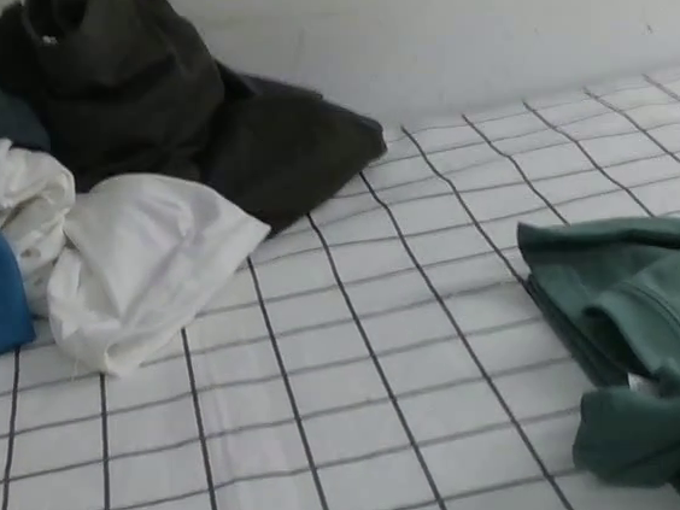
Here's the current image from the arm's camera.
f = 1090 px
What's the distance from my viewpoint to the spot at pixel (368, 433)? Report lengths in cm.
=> 49.7
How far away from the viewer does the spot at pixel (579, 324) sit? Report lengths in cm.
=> 53.6
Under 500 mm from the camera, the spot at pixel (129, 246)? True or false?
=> false
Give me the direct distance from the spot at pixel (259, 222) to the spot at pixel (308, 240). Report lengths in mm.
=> 36
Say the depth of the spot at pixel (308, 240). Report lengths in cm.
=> 67.5
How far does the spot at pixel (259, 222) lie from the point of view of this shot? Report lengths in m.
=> 0.657
